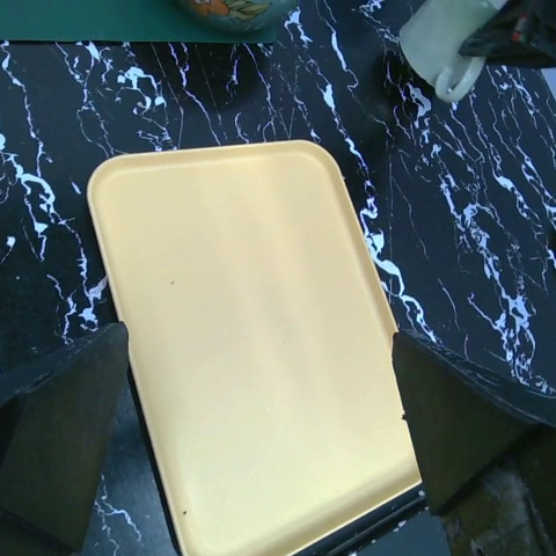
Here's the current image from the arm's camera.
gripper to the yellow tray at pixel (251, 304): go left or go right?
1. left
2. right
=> 1. left
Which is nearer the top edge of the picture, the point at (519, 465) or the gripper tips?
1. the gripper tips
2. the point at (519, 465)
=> 1. the gripper tips
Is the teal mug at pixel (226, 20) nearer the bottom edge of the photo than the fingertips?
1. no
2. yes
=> 1. no
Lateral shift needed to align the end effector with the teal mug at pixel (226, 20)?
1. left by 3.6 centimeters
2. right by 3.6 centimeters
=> 1. left by 3.6 centimeters
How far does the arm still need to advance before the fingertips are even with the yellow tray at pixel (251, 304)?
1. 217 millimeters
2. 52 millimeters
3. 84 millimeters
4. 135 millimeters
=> 4. 135 millimeters
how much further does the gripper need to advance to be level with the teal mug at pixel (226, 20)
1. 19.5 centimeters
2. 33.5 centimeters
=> 2. 33.5 centimeters
